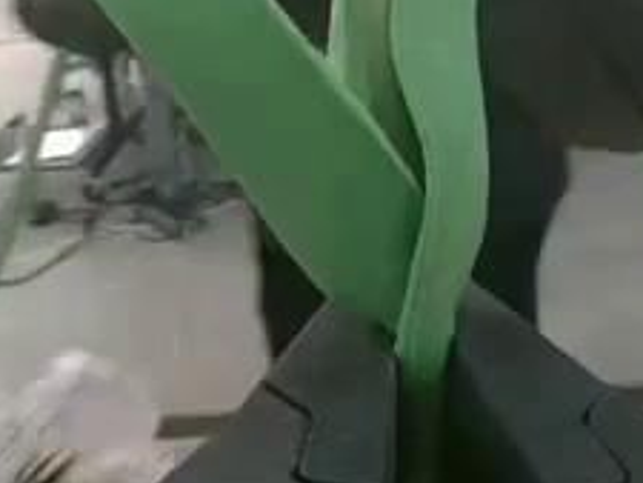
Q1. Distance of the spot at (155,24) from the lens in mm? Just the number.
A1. 88

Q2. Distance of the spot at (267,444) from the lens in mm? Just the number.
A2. 67

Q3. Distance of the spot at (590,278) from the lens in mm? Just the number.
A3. 2520

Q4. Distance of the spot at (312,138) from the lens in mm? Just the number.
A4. 91

